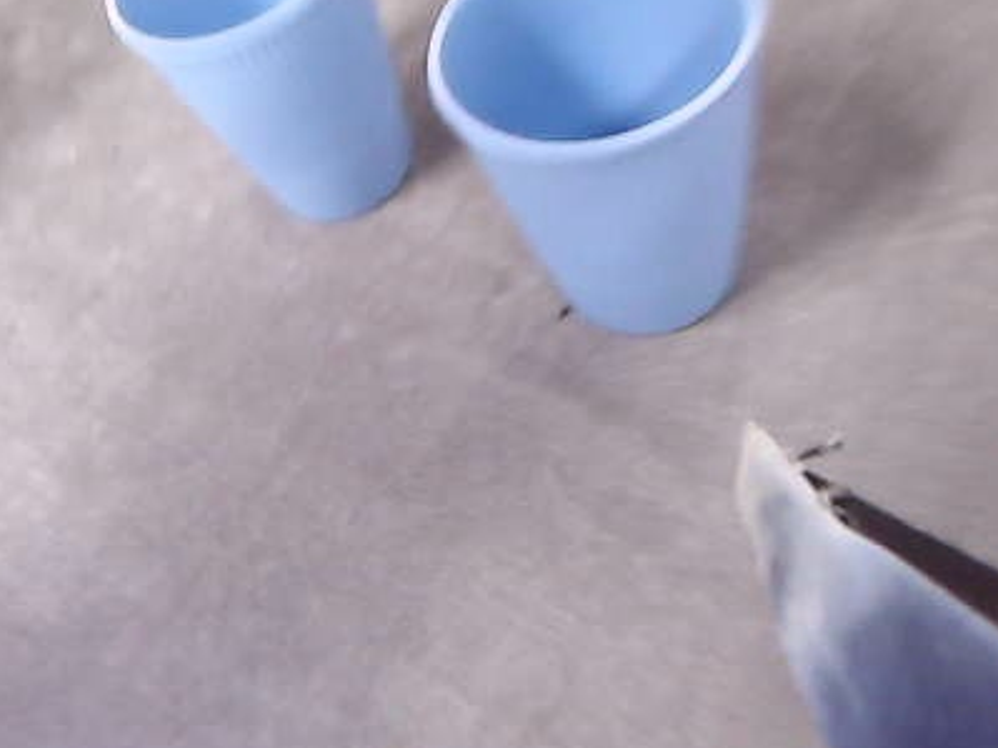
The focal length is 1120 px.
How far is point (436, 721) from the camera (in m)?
0.301
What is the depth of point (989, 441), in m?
0.294
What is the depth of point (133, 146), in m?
0.470
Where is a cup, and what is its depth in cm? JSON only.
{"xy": [594, 51], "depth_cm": 32.8}
